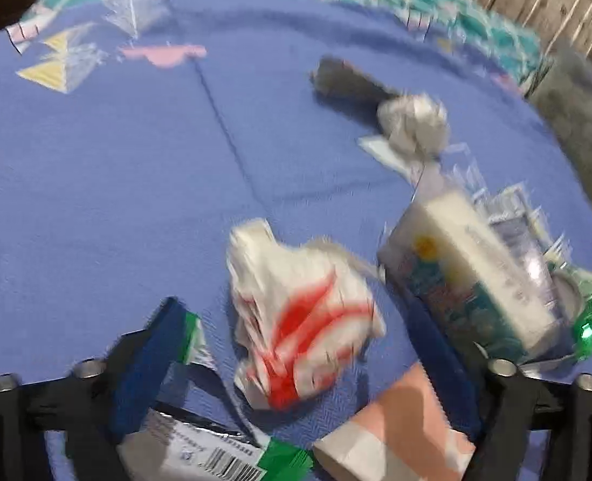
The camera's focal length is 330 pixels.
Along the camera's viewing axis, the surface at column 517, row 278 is 13.5 centimetres out.
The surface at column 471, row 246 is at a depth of 14.1 centimetres.
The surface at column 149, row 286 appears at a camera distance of 15.3 centimetres.
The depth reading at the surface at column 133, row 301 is 14.7 centimetres.
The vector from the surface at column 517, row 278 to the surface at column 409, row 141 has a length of 16.3 centimetres.
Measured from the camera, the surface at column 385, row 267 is 19.5 centimetres away.
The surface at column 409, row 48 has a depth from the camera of 40.1 centimetres.
